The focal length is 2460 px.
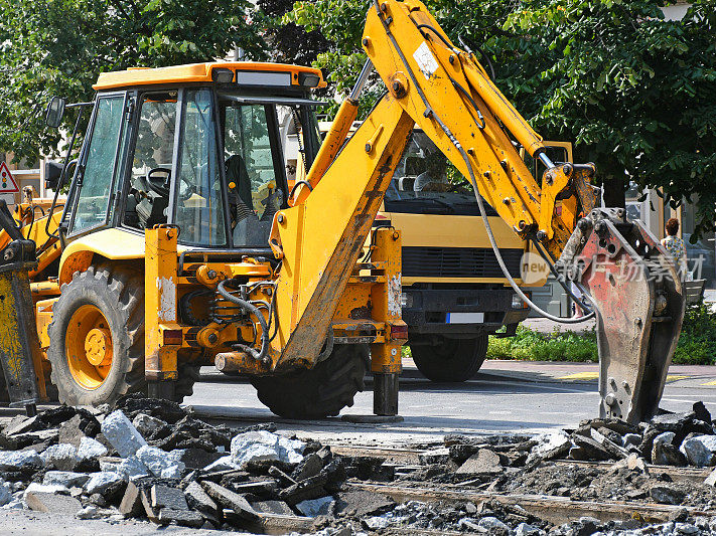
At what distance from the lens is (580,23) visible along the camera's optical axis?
35.1 meters

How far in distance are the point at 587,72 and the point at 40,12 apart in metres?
10.00

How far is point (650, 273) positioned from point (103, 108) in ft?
28.1

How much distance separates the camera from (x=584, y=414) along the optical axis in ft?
75.3

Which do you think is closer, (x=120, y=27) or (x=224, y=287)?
(x=224, y=287)

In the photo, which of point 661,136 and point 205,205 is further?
point 661,136

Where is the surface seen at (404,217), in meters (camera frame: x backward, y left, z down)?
(-28.66, -0.54, -0.59)

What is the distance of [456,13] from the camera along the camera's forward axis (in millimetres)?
36855

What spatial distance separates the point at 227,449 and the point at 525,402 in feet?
34.7

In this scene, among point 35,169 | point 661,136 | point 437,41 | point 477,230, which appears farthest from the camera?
point 35,169

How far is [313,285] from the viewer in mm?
19076

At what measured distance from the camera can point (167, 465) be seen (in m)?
14.1

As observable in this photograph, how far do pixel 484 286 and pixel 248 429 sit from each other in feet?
42.6

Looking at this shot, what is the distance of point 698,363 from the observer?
3591 centimetres

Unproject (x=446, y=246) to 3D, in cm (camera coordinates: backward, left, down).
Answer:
(-2896, -104, -25)

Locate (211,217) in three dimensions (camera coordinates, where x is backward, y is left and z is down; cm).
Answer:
(-2043, 122, -42)

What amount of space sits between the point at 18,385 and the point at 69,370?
668 mm

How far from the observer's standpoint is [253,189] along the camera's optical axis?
70.3ft

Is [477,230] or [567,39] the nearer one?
[477,230]

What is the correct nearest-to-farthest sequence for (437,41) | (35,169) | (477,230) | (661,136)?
(437,41), (477,230), (661,136), (35,169)

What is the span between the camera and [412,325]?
28224 millimetres

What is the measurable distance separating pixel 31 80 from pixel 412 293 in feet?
41.4

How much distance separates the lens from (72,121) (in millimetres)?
40592
